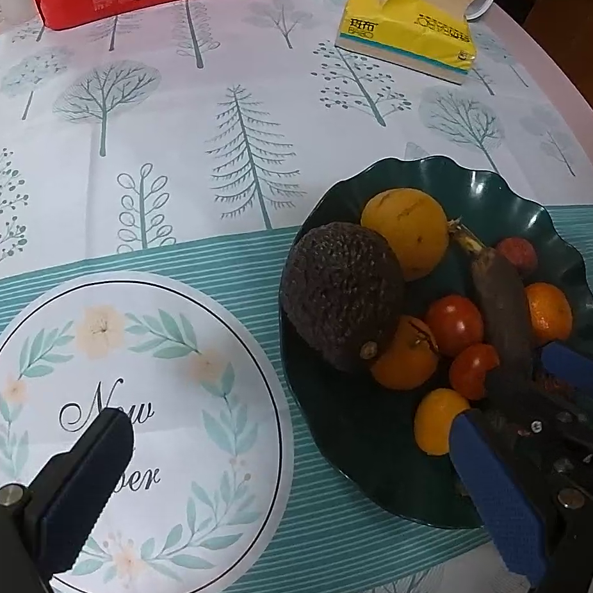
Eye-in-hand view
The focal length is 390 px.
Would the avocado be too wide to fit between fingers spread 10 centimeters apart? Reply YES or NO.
NO
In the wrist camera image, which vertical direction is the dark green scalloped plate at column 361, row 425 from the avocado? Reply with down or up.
down
